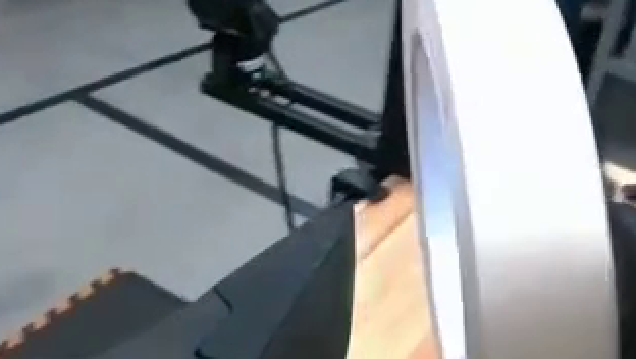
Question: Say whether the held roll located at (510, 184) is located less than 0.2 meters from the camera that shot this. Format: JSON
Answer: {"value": true}

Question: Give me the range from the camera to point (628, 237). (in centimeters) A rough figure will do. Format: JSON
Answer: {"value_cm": 9}

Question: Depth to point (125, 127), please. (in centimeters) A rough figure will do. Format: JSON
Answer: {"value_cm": 250}

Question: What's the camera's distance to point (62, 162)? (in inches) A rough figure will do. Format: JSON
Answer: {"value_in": 90}

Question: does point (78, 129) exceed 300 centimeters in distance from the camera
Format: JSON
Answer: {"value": false}

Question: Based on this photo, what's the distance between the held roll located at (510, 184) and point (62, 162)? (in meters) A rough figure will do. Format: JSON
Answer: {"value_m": 2.36}

